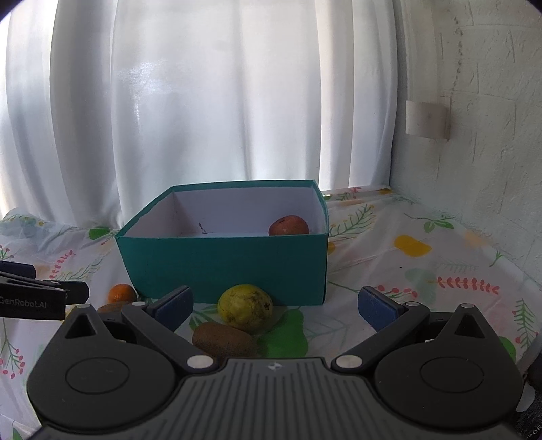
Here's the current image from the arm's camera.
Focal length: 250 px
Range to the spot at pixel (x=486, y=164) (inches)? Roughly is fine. approx. 15 in
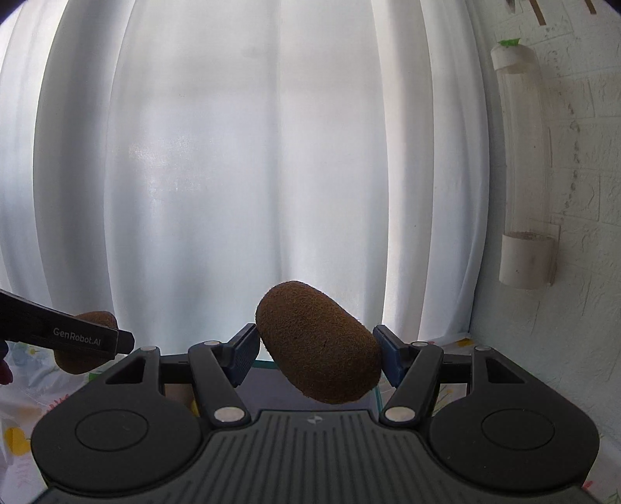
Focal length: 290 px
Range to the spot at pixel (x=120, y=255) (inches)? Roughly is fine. approx. 15 in
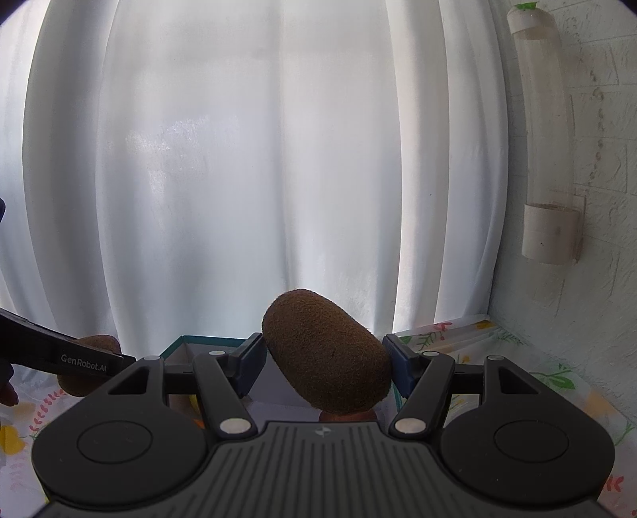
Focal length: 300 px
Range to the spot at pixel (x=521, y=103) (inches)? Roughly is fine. approx. 15 in
